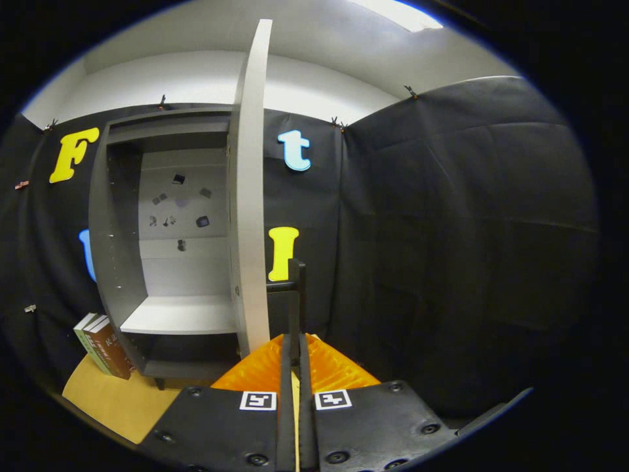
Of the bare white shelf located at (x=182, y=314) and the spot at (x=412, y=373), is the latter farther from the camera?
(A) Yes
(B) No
A
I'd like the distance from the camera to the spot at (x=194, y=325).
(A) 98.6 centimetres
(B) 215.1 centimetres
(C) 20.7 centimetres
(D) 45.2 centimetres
D
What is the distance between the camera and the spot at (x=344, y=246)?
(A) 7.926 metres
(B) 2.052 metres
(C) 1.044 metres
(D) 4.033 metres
C
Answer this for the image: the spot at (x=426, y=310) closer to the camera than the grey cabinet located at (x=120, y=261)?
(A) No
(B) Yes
A
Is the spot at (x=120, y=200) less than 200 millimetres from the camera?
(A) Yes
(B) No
B
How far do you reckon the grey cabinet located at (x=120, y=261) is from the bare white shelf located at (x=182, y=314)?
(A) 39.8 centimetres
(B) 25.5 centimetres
B
